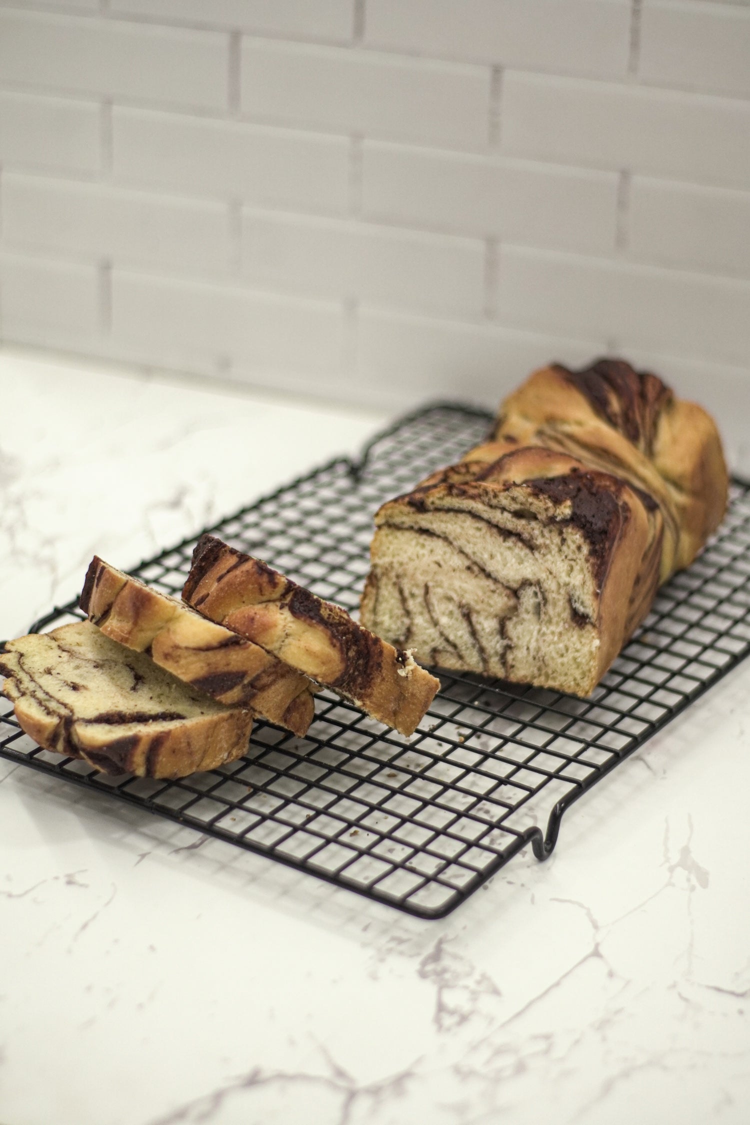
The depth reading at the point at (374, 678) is 0.760 meters.
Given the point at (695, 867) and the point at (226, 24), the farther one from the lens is the point at (226, 24).
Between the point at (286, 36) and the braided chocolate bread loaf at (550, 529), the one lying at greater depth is the point at (286, 36).
